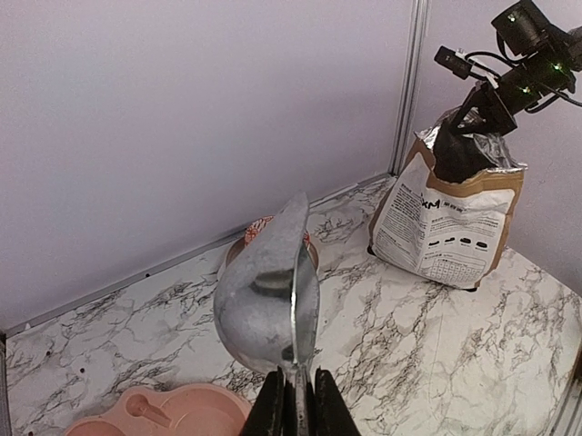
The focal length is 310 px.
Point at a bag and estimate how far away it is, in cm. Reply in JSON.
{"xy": [439, 229], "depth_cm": 43.6}
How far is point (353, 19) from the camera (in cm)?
59.4
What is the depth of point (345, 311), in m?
0.526
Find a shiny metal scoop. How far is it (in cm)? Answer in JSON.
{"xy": [267, 291], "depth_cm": 10.3}
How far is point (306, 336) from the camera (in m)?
0.103
